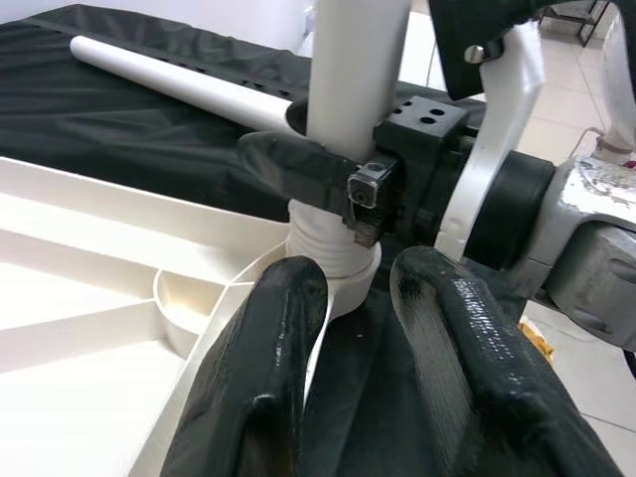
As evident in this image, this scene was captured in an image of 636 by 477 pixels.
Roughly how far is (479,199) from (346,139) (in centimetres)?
5.4

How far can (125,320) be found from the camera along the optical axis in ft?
0.583

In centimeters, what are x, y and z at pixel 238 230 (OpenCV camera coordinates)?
(-4.6, -0.4, 22.1)

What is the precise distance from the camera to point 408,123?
14.1 cm

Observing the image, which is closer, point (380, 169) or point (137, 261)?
point (380, 169)

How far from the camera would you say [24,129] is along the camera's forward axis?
0.295 meters

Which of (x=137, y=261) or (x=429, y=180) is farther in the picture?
(x=137, y=261)

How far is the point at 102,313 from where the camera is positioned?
173mm

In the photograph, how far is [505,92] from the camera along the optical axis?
4.91 inches

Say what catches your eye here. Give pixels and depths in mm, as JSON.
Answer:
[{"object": "corner socket", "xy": [334, 272], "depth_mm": 192}]

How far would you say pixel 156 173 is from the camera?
0.902 feet

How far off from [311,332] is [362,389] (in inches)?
4.15

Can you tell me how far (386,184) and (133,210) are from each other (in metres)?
0.148

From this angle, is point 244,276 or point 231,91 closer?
point 244,276

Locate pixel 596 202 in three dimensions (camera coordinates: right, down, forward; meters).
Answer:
(0.083, -0.011, 0.124)

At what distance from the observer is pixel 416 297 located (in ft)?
0.275

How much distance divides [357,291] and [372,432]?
6.5cm

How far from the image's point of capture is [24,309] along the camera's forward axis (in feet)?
0.623
